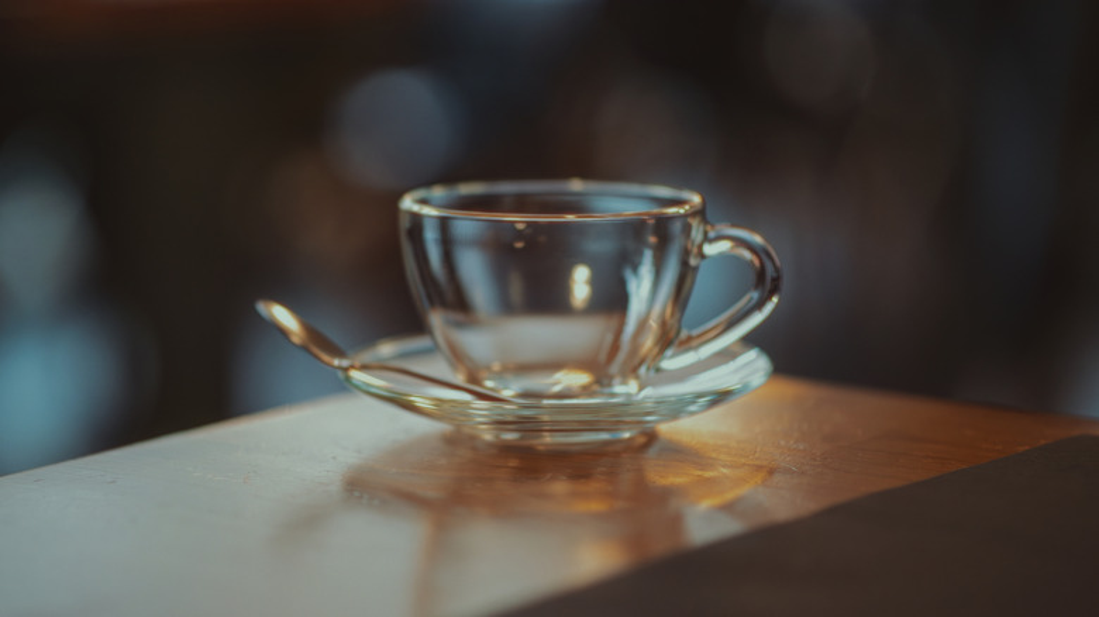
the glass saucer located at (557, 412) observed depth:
0.47 meters
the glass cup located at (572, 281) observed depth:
0.51 meters
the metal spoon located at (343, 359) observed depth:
0.52 meters
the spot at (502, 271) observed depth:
0.51 meters
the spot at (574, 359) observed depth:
0.52 meters
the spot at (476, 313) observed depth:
0.52 meters
